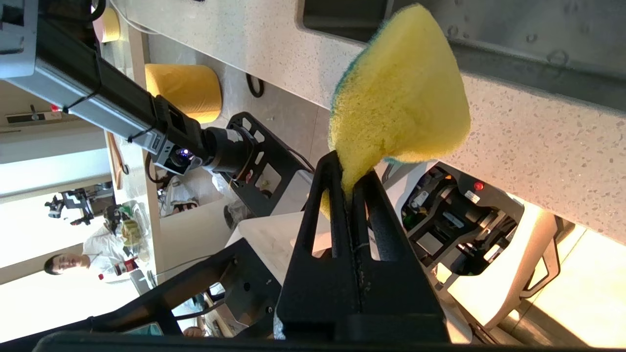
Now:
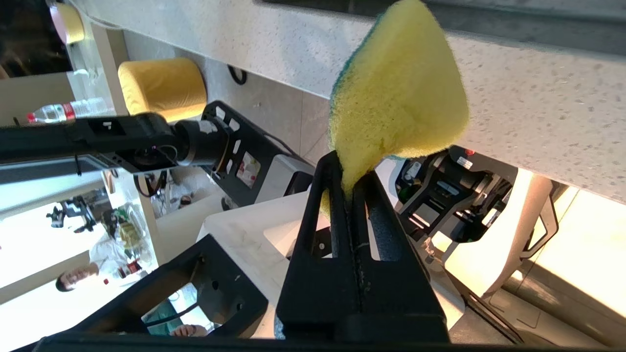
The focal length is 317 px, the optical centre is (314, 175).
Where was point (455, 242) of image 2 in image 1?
[455, 274]
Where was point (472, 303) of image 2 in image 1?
[478, 333]
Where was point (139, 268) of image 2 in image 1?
[135, 266]
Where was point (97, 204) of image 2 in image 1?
[98, 198]
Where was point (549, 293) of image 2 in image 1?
[545, 336]
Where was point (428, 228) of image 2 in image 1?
[431, 257]
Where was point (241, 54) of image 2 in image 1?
[277, 72]
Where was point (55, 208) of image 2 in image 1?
[55, 198]
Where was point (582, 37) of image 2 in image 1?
[604, 95]
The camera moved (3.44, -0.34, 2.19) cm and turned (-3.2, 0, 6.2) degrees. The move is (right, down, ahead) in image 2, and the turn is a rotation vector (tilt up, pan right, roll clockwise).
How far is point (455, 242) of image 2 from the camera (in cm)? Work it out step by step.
Match in image 1: (455, 274)
Lens distortion: small
With the camera's turn undone = (455, 274) rotated by (3.2, 0, -6.2) degrees = (462, 239)
Parallax in x = 462 − 455 = 7 px, too small to triangulate
Depth by eye ≈ 108.5 cm
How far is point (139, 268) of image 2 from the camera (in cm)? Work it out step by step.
Match in image 1: (135, 266)
Lens distortion: small
With the camera's turn undone = (135, 266) rotated by (3.2, 0, -6.2) degrees = (148, 266)
Parallax in x = 148 − 139 = 9 px, too small to triangulate
Depth by eye ≈ 160.1 cm
